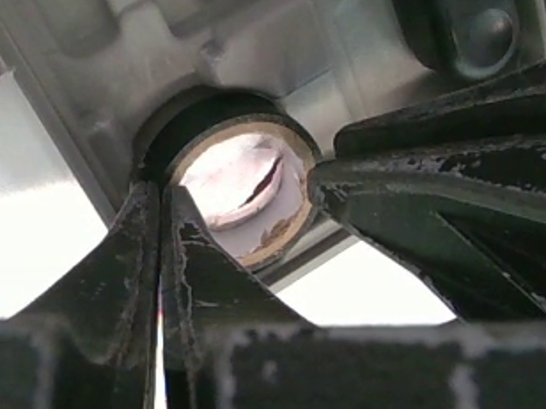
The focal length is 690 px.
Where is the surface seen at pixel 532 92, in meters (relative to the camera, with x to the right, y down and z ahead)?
(0.041, -0.018, 0.117)

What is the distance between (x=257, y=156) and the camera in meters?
0.161

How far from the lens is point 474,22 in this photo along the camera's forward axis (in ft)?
0.545

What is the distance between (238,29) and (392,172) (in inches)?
1.87

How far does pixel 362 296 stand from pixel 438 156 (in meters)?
0.105

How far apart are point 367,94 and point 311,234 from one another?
39 millimetres

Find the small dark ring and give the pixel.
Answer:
(210, 117)

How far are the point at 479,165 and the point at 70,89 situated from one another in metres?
0.081

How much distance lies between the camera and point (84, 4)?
0.136 m

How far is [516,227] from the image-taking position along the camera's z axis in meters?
0.113

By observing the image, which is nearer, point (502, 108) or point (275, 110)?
point (502, 108)

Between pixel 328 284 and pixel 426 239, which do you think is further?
pixel 328 284

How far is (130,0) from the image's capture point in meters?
0.139

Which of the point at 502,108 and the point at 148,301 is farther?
the point at 502,108

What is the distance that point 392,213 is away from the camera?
0.429 ft

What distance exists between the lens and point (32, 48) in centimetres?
13.3

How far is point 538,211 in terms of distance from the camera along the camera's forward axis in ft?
0.326

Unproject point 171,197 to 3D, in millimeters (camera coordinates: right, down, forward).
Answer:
(-20, -1, 134)
